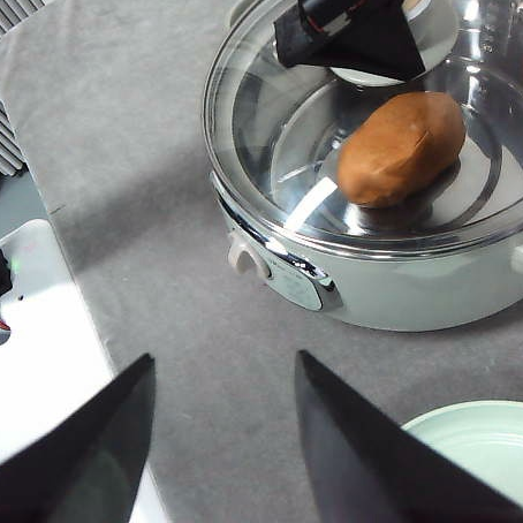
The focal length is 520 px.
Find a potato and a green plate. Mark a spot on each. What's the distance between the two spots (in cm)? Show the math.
Potato: at (409, 142), depth ≈ 32.7 cm
Green plate: at (521, 447), depth ≈ 31.6 cm
Offset in the image plane ≈ 19.7 cm
Depth offset = 32.7 − 31.6 = 1.1 cm
Straight-line distance = √(offset in the image plane² + depth offset²) = √(19.7² + 1.1²) = 19.7 cm
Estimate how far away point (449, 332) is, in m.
0.366
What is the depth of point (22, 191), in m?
1.644
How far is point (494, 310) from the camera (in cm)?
33.1
